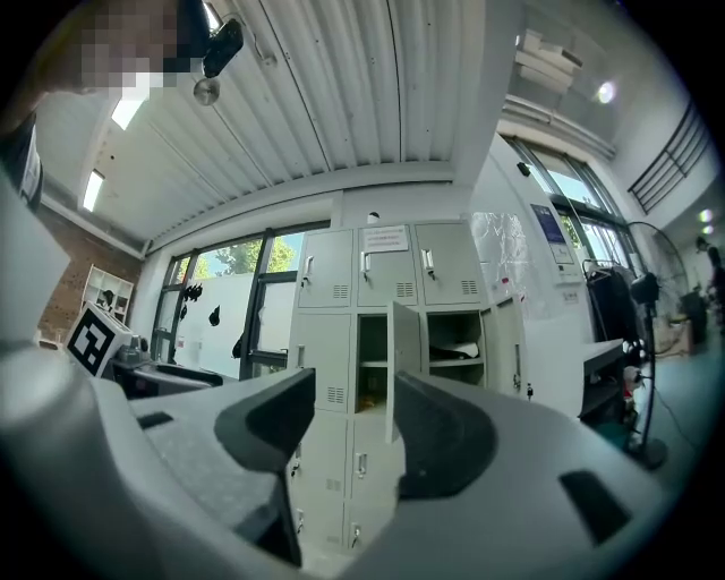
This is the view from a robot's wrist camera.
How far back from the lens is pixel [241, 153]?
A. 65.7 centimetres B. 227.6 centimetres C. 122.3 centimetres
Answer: C.
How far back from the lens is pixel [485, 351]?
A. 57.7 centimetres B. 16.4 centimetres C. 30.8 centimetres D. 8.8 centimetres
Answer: A.
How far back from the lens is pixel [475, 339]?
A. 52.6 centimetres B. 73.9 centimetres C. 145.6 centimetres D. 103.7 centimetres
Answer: B.
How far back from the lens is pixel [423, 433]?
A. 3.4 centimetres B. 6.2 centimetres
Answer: B.
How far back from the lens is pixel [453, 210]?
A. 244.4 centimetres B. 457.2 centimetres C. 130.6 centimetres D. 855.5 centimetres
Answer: C.
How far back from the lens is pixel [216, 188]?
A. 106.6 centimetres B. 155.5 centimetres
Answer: B.
